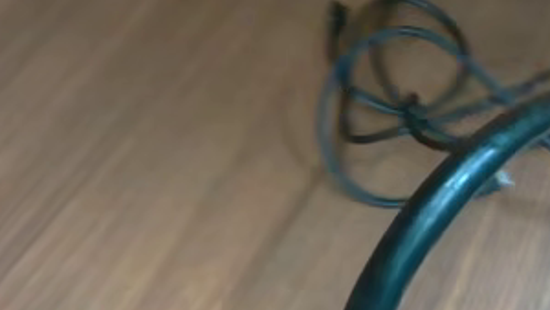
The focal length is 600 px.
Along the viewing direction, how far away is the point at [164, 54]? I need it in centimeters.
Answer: About 48.4 cm
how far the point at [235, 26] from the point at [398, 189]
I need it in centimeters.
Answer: About 19.4 cm
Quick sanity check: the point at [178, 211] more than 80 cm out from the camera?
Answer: No
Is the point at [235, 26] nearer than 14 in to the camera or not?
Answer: No
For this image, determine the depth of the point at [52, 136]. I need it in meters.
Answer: About 0.459 m
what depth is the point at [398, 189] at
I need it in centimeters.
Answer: About 39.7 cm
